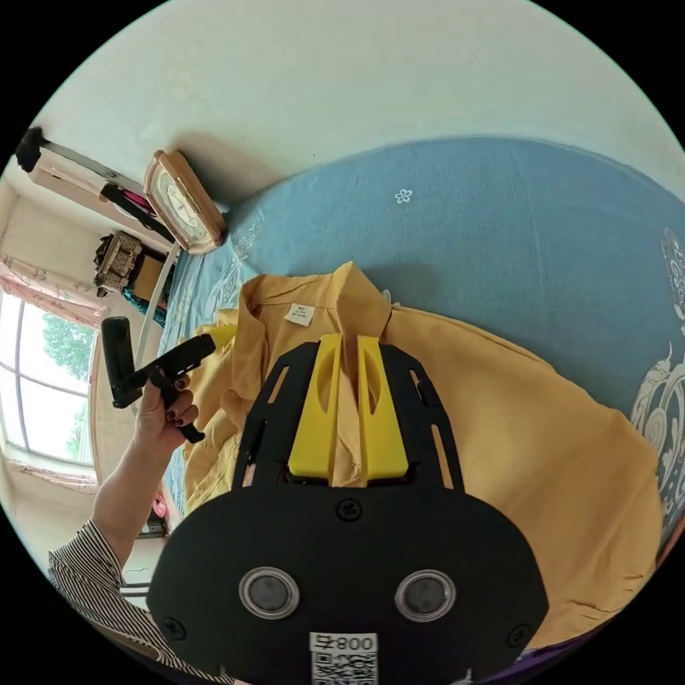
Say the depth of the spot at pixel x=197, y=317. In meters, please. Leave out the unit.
0.579
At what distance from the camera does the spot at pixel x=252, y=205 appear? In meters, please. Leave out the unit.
0.540
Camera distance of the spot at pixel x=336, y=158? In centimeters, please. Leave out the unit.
37.0
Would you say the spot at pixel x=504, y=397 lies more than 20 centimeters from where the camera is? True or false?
False
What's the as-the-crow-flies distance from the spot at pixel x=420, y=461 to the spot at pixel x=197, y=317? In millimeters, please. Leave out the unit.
712
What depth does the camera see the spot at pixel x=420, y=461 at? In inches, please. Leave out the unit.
2.4
